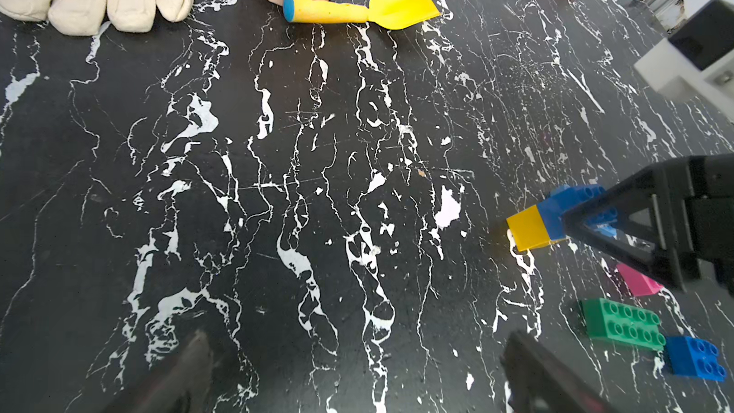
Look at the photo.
If the photo were flipped upside down, which of the long green brick at (x=619, y=323) or the yellow brick at (x=525, y=224) would end up nearer the bottom edge? Return JSON.
Answer:
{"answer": "the yellow brick"}
After rotating the image 360 degrees, is the long green brick at (x=619, y=323) on the left or right of the yellow toy shovel? Return JSON.
Answer:
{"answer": "right"}
Which direction, left or right from the camera's perspective, does the yellow brick at (x=525, y=224) travel if someone pushes it directly away from the yellow toy shovel? Return JSON.
Answer:
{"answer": "right"}
